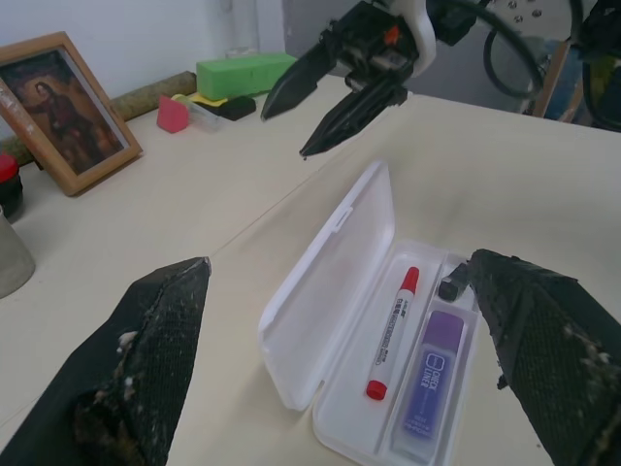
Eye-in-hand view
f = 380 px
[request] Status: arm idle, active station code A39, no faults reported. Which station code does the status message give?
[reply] Station code A39
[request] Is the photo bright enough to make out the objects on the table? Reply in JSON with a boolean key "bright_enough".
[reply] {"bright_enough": true}
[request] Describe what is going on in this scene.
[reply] An open white plastic case holding a few stationery items sits on a pale tabletop, between the dark gripper fingers at the edges of the view. Another robot gripper with black fingers reaches in from above. Toward the back are a framed picture, a green block and some other small objects.
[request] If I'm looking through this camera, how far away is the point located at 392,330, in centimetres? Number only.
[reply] 31.0
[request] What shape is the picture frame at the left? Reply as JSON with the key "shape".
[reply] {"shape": "rectangular"}
